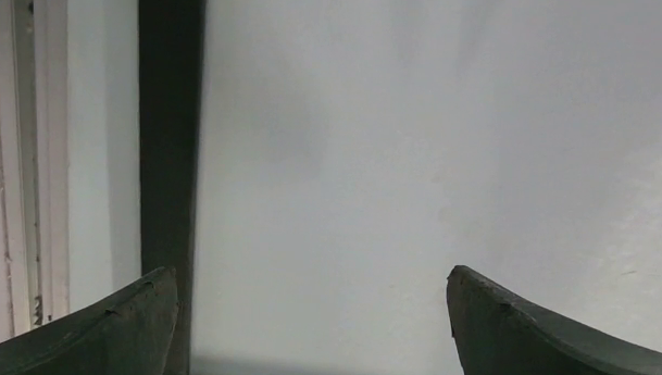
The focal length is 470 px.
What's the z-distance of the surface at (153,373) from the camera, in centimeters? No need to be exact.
About 12 cm.
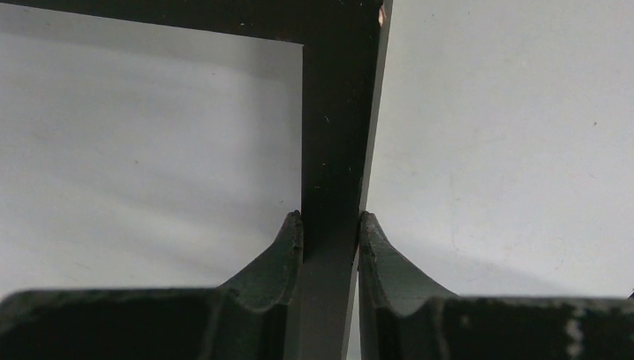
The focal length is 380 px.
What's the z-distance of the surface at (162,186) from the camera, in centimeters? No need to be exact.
About 18 cm.
